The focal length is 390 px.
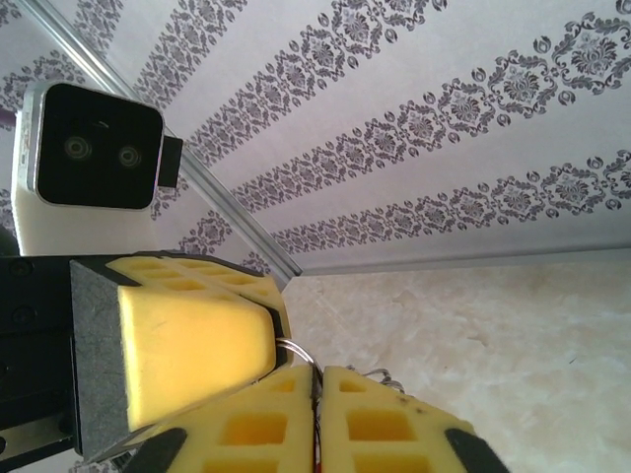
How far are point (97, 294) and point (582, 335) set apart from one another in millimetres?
418

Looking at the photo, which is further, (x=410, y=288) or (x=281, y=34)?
(x=410, y=288)

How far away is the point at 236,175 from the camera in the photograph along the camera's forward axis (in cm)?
78.5

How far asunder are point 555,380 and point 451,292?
18.6cm

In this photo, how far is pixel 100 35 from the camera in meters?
0.68

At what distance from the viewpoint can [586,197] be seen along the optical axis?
0.41 metres

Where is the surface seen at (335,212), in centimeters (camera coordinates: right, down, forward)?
(3.5, -5.0, 69.2)

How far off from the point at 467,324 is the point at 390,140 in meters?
0.25

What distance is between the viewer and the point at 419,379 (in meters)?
0.46

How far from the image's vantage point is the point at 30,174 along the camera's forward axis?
12.7 centimetres

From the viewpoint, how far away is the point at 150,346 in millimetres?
92

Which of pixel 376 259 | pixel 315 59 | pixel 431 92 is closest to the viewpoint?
pixel 431 92

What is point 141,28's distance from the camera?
0.61m

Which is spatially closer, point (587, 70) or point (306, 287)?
point (587, 70)

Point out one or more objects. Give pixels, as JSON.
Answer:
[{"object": "key", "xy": [315, 463]}]

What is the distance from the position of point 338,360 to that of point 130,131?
0.49m

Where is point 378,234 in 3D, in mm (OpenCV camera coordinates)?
(107, -11, 670)

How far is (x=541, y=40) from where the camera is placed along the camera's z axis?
0.33m
